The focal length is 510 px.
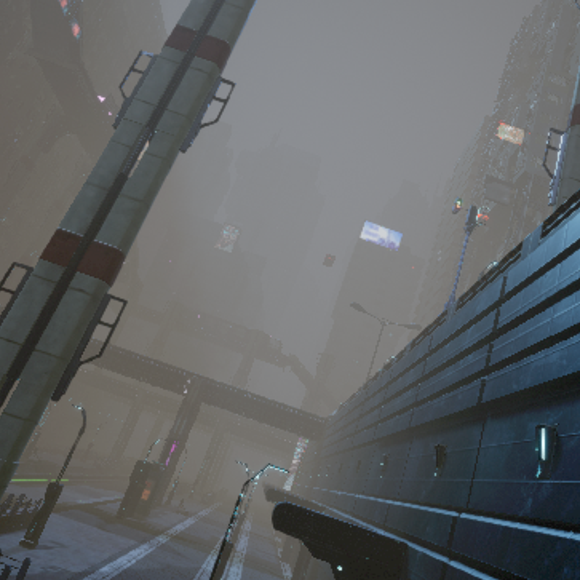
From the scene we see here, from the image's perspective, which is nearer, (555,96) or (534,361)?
(534,361)

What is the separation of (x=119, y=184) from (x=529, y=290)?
41.9ft

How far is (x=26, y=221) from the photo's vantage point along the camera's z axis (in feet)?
263

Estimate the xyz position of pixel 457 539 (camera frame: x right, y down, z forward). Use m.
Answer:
(3.47, 5.14, 10.16)

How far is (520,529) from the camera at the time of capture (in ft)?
26.0

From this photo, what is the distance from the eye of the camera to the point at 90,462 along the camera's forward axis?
7311 centimetres

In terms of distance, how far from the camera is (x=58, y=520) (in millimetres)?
28282

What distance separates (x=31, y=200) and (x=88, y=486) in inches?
1791

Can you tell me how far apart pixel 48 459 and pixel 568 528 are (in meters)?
61.6

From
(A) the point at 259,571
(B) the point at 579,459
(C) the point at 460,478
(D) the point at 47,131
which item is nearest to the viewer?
(B) the point at 579,459

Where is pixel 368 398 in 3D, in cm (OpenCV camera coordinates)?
(454, 622, 2857)

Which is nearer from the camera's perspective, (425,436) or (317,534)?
(317,534)

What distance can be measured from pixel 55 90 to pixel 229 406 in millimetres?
42943

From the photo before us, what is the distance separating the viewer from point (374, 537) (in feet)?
43.0

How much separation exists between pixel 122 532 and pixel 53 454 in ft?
136

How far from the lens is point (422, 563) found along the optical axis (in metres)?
11.6

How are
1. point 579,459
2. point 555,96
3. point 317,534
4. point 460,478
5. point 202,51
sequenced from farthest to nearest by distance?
point 555,96 → point 202,51 → point 317,534 → point 460,478 → point 579,459

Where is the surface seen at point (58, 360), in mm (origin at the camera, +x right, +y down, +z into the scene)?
(-6490, 2033, 15034)

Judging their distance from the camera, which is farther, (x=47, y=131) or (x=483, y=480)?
(x=47, y=131)

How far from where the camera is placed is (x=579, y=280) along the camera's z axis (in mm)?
8846

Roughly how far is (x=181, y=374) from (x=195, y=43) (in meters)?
35.1

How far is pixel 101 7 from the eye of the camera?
78264 mm

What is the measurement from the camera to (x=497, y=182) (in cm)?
5402
